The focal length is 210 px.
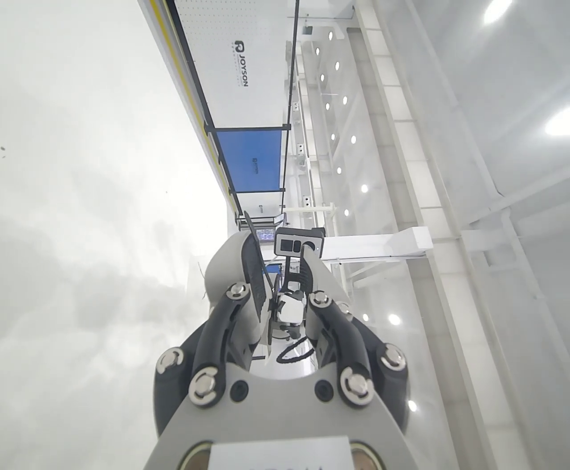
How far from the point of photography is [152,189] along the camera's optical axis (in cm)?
28.3

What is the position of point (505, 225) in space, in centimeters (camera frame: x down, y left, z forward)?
(-28.3, -266.8, 234.7)

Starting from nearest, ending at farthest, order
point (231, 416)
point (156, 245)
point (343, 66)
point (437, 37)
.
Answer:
point (231, 416), point (156, 245), point (437, 37), point (343, 66)

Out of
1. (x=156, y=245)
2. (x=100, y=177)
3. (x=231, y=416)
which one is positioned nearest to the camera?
(x=231, y=416)

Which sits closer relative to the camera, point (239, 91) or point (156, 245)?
point (156, 245)

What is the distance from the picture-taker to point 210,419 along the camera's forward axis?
2.27 inches

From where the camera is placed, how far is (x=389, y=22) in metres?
4.011

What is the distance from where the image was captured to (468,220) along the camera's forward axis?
292.4 cm

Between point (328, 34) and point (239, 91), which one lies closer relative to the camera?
point (239, 91)

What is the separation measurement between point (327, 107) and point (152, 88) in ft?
21.405

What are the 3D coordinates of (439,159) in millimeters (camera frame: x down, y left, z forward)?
(-1477, -2588, 3284)

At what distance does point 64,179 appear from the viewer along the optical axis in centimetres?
15.8

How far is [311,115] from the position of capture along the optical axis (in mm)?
5517

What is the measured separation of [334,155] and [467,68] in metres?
2.815

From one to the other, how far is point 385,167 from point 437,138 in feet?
3.152

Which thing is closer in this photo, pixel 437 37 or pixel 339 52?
pixel 437 37

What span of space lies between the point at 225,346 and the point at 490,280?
3678 millimetres

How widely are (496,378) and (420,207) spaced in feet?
8.071

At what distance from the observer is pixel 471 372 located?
7.772ft

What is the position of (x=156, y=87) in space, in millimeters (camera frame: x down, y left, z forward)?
(-245, 192, 300)

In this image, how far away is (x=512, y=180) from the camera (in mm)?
2277

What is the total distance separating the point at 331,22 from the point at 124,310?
6.701 meters

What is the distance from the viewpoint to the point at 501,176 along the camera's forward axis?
2395mm
